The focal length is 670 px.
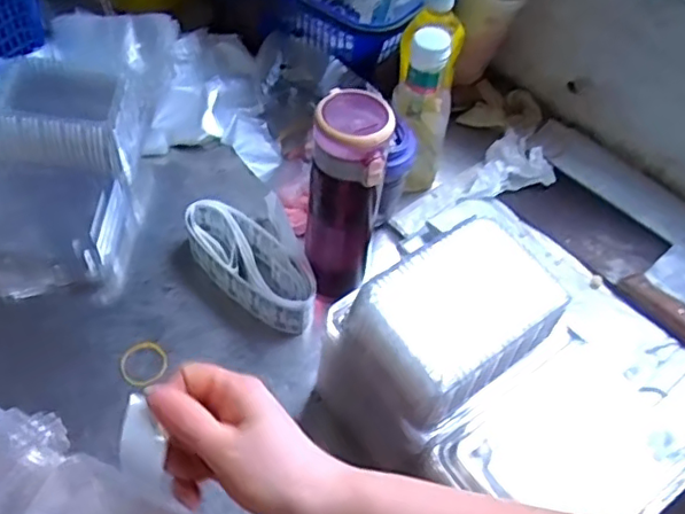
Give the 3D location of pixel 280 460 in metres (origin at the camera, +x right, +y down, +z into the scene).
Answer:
(-0.033, 0.108, 0.351)

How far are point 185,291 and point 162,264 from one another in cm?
4.6

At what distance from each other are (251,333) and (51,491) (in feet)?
1.045

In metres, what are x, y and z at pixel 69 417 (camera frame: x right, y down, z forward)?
(-0.251, 0.147, 0.603)

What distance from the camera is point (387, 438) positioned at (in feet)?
1.819

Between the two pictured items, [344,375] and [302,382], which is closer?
[344,375]

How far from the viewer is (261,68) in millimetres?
840

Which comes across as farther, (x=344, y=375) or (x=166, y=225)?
(x=166, y=225)

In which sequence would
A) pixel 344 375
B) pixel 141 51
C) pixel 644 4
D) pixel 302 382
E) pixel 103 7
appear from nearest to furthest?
pixel 344 375 → pixel 302 382 → pixel 644 4 → pixel 141 51 → pixel 103 7

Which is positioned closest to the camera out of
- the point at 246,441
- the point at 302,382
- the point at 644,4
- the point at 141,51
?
the point at 246,441

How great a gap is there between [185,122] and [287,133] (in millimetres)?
125

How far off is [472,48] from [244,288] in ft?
1.525

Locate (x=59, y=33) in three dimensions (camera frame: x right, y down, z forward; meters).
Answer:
(-0.372, -0.293, 0.859)

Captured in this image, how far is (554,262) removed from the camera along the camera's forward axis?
29.29 inches

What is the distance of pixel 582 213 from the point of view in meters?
0.803

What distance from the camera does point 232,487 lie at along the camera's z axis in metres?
0.347

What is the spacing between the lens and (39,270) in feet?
2.262

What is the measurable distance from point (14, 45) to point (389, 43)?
45.2cm

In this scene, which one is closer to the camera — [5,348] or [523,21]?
[5,348]

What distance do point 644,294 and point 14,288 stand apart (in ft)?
2.164

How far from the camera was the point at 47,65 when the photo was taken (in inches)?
29.02

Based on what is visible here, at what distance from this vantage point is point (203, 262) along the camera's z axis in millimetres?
711

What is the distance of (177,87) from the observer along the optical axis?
2.673 ft
